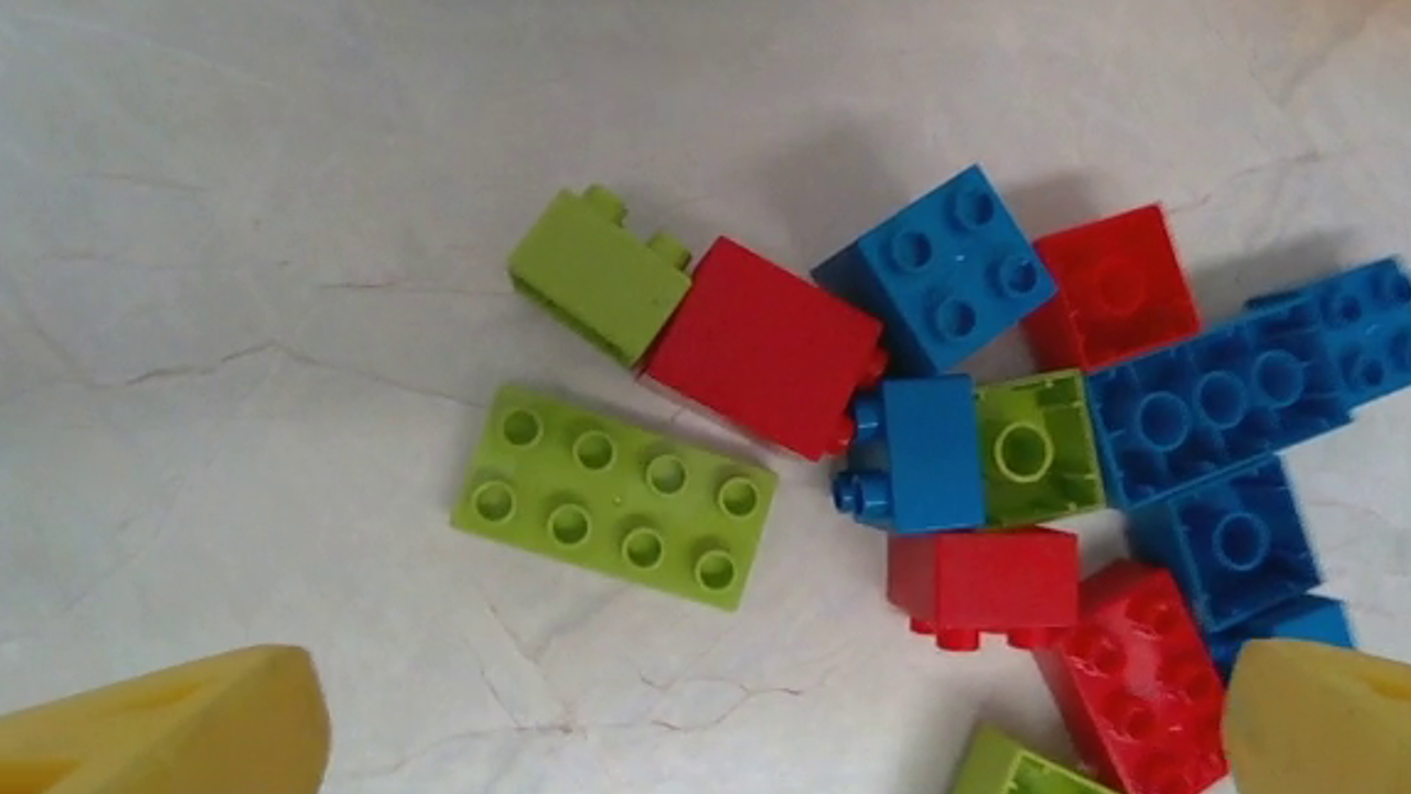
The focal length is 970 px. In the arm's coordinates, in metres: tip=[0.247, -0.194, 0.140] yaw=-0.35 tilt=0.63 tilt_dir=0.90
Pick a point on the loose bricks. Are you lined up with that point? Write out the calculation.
Loose bricks: at (940, 451)
Going straight down, the gripper lands at: (646, 571)
Offset right in the image ≈ 0.056 m
Offset up in the image ≈ 0.025 m
Image right, in the arm's axes = (cos(yaw), sin(yaw)) = (cos(-0.35), sin(-0.35)) = (0.939, -0.343)
Image up, in the arm's axes = (-sin(yaw), cos(yaw)) = (0.343, 0.939)
Move = offset right * image right + offset up * image up = 0.056 * (0.939, -0.343) + 0.025 * (0.343, 0.939) = (0.061, 0.004) m
Goal = tip + move = (0.247, -0.194) + (0.061, 0.004) = (0.308, -0.190) m
Distance to move = sqrt(0.061^2 + 0.004^2) = 0.061 m
Lined up (within 0.02 m)? 0.061 >= 0.02, so no
